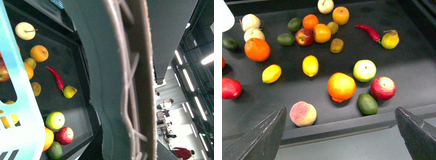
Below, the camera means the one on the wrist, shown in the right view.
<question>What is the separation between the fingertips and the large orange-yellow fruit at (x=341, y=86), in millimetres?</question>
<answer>325</answer>
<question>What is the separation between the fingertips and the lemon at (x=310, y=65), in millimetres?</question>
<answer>424</answer>
